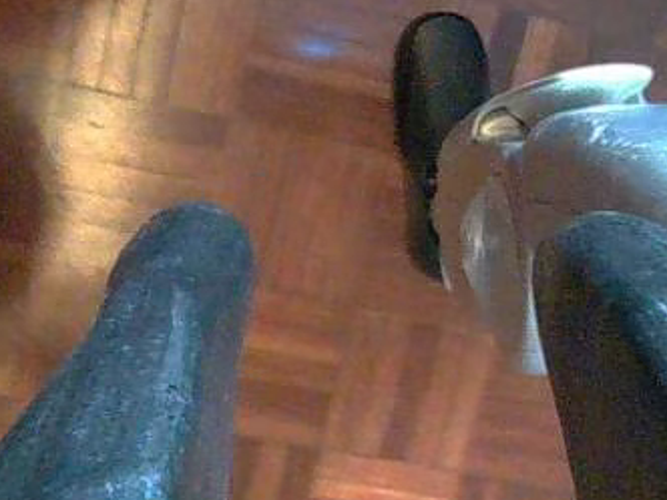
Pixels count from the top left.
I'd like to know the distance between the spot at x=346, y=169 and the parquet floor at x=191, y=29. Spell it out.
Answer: Sixteen centimetres.
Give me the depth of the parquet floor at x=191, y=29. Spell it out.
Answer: Fifty-eight centimetres.
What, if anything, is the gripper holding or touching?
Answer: Nothing is held between the fingers, although the right finger overlaps a shiny silvery object and may be touching it.
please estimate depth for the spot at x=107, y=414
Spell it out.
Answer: Six centimetres.
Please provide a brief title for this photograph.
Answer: Gripper Fingers Above a Parquet Floor
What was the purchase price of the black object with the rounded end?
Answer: The photo cannot show its price.
